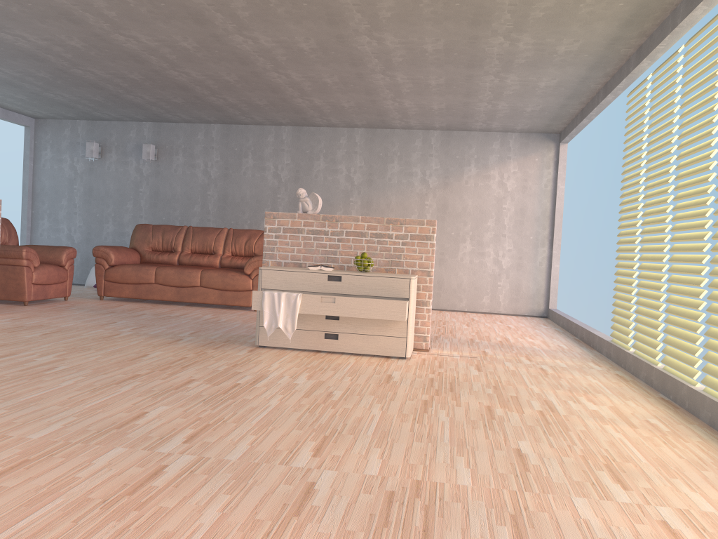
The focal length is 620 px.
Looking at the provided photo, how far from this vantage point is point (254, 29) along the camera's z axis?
4892 millimetres

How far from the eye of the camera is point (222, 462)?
7.36ft

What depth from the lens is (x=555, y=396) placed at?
363 centimetres

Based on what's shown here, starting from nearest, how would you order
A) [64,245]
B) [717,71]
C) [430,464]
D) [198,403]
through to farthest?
[430,464] < [198,403] < [717,71] < [64,245]

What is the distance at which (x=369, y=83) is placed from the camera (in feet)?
20.7

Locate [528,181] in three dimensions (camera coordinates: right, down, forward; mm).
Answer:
(2282, -1186, 8380)

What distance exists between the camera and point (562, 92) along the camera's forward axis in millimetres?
6258

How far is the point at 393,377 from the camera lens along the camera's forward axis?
3.89 metres

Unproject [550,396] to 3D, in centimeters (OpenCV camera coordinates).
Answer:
(111, 74, 361)

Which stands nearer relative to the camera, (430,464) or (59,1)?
(430,464)

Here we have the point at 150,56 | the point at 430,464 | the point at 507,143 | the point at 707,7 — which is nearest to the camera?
the point at 430,464

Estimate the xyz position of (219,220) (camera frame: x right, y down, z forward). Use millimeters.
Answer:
(-2018, -717, 9015)

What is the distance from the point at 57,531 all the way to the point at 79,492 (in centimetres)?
26

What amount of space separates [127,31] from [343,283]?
2.79 meters

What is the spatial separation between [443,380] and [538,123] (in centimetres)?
488

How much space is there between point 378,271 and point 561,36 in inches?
88.7

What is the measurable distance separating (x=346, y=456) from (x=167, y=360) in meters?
2.05

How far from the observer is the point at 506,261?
8445 mm

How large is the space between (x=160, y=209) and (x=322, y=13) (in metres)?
5.45

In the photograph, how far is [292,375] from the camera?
3785mm

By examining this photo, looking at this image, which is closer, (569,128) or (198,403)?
(198,403)

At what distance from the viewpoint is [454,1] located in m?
4.14

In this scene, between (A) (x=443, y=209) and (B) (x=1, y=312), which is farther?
(A) (x=443, y=209)
